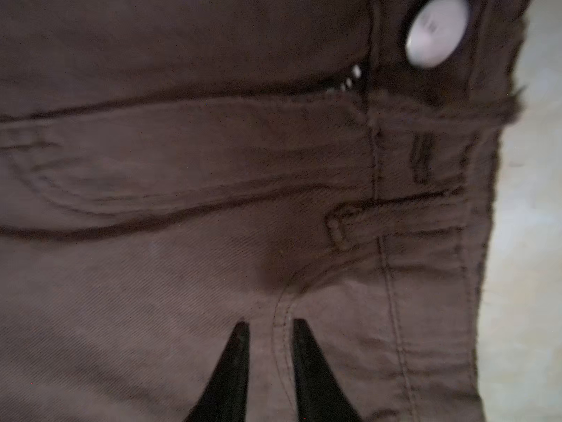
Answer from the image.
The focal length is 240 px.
Input: how far behind the pale waist button at column 436, row 32, depth-wise, is point column 260, row 313? [centimetres]
Output: 3.6 centimetres
Input: how far behind point column 415, row 21, depth-wise, is point column 90, row 406? [centimetres]
Output: 4.4 centimetres
Input: Report the depth value at point column 78, row 27. [centimetres]
Output: 8.0 centimetres
Input: Quick one: depth of point column 174, row 85? [centimetres]
Output: 8.9 centimetres
Input: Find the depth of point column 170, row 187. [centimetres]
Output: 10.0 centimetres
